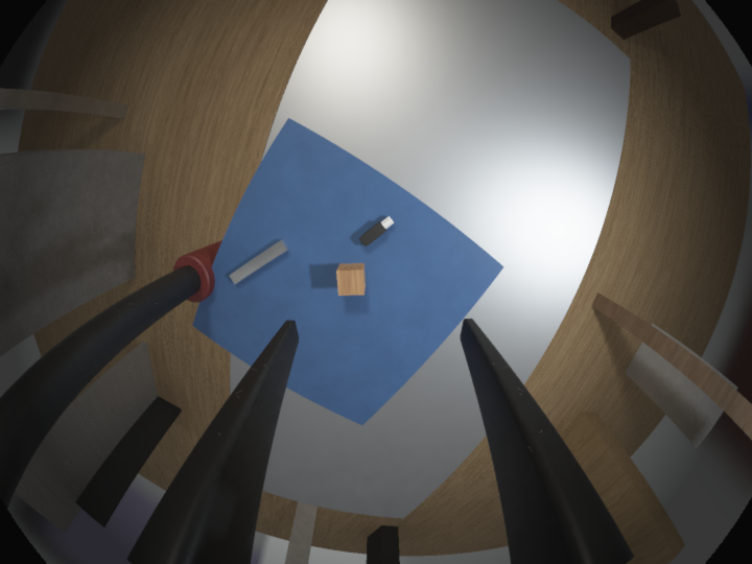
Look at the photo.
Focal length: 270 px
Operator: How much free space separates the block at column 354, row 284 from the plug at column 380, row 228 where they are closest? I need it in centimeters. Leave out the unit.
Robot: 2.8
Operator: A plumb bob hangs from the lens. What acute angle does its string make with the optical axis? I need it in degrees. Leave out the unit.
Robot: 19
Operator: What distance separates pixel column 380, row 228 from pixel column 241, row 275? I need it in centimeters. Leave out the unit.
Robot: 23.9
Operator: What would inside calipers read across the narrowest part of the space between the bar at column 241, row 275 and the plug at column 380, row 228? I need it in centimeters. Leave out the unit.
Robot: 11.2
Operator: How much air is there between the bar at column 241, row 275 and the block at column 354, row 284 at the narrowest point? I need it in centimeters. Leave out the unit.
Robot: 8.4
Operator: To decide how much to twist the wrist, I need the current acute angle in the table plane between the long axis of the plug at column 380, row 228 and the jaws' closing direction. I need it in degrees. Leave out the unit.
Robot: 38
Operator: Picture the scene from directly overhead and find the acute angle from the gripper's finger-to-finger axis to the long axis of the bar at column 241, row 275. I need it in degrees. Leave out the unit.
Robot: 28
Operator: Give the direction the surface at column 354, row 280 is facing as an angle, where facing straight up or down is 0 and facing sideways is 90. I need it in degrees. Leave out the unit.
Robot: 0
